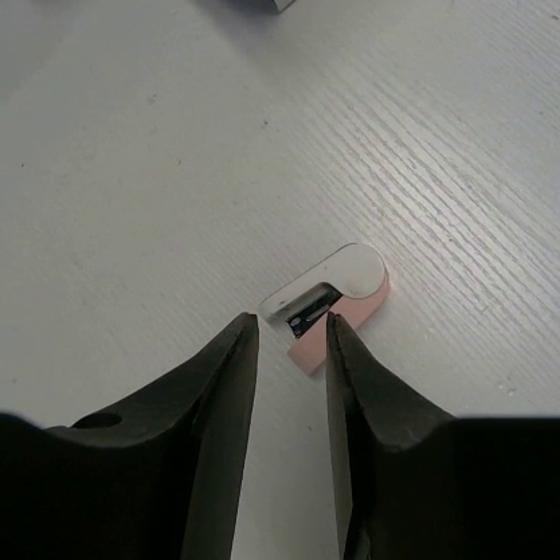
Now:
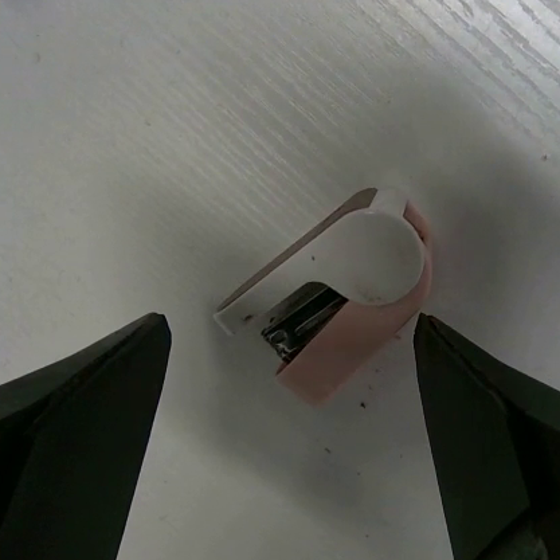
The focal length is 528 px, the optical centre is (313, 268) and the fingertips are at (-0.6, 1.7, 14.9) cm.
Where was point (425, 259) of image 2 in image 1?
[385, 272]
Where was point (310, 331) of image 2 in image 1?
[314, 319]
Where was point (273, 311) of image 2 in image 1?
[297, 301]
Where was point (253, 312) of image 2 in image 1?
[286, 299]
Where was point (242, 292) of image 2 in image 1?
[281, 288]
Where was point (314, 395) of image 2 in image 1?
[309, 370]
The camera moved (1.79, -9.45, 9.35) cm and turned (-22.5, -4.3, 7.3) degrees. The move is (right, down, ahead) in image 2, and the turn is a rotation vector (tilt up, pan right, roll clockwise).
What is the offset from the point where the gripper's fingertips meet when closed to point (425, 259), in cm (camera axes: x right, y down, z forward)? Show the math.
In image 1: (385, 272)
Lens distortion: small
Corrected for the turn = (385, 272) rotated by (22.5, 4.3, -7.3) degrees = (420, 40)
Disparity in y = 40 - 259 = -219 px
Pixels from centre = 40 - 268 = -228 px
Depth = (focal length * move down - pixels from centre * move ahead) / disparity = (528 * (-9.45) - (-228) * 9.35) / (-219) = (-4989.6 - (-2131.8)) / (-219) = -2857.8 / (-219) = 13.0 cm
Right of the camera = (x - centre x) * depth / focal length = (425 - 313) * 13.0 / 528 = 2.8 cm
Down from the camera = (y - centre y) * depth / focal length = (259 - 268) * 13.0 / 528 = -0.2 cm
From the fingertips = (right, down, depth) - fingertips = (2.8, -0.2, 13.0) - (-0.6, 1.7, 14.9) = (3.4, -1.9, -1.9) cm
Would the fingertips close on that exact spot? no
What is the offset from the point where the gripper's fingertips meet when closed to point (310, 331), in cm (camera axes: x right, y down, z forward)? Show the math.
In image 1: (314, 319)
Lens distortion: small
Corrected for the turn = (314, 319) rotated by (22.5, 4.3, -7.3) degrees = (348, 104)
Disparity in y = 104 - 331 = -227 px
Pixels from centre = 104 - 268 = -164 px
Depth = (focal length * move down - pixels from centre * move ahead) / disparity = (528 * (-9.45) - (-164) * 9.35) / (-227) = (-4989.6 - (-1533.4)) / (-227) = -3456.2 / (-227) = 15.2 cm
Right of the camera = (x - centre x) * depth / focal length = (310 - 313) * 15.2 / 528 = -0.1 cm
Down from the camera = (y - centre y) * depth / focal length = (331 - 268) * 15.2 / 528 = 1.8 cm
From the fingertips = (right, down, depth) - fingertips = (-0.1, 1.8, 15.2) - (-0.6, 1.7, 14.9) = (0.5, 0.1, 0.3) cm
Would the fingertips close on that exact spot? yes
